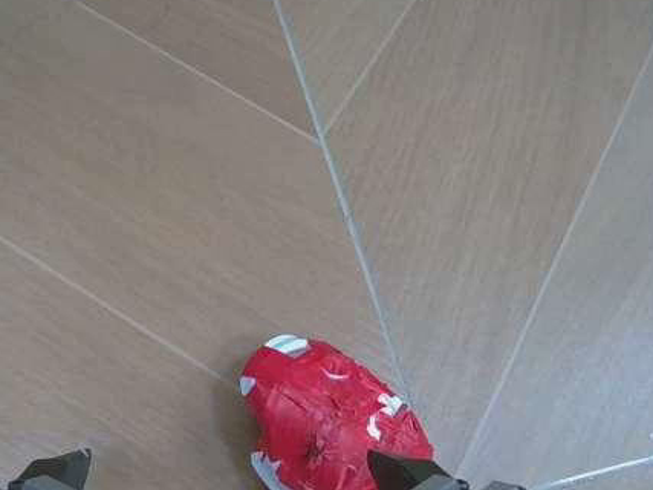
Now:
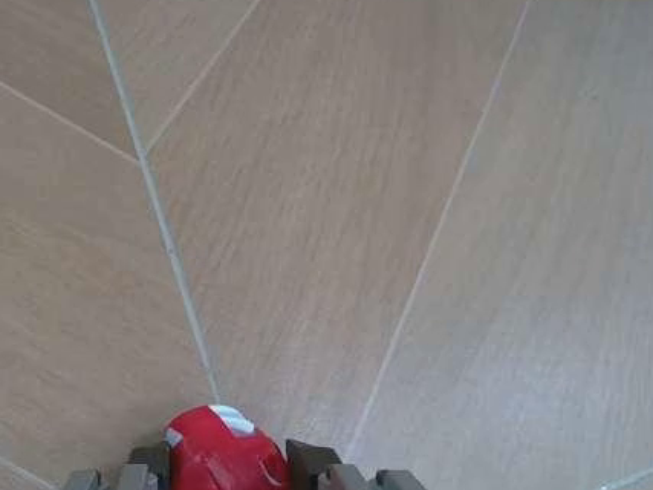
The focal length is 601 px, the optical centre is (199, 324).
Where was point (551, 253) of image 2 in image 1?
out of view
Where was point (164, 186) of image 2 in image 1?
[340, 161]
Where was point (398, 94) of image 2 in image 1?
[548, 74]
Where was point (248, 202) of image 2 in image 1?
[412, 175]
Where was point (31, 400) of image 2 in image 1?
[241, 333]
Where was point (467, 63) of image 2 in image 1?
[618, 41]
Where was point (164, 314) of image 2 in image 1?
[343, 269]
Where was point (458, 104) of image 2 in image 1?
[607, 82]
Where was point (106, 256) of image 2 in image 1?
[295, 220]
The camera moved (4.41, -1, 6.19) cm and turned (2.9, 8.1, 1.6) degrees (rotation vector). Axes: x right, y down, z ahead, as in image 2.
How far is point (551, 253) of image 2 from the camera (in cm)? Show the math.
Match in image 1: out of view, so can't triangulate
Depth ≈ 31.3 cm
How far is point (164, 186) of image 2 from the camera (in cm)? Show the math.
Match in image 1: (340, 161)
Lens distortion: small
Without the rotation = (340, 161) rotated by (-2.9, -8.1, -1.6) degrees = (248, 194)
Shift in x = 248 - 164 = 84 px
Pixels from centre = 248 - 199 = 49 px
Depth = (focal length · move right - pixels from centre · move ahead) / shift = (601 · 4.41 - 49 · 6.19) / 84 = (2650.41 - 303.31) / 84 = 2347.1 / 84 = 27.9 cm
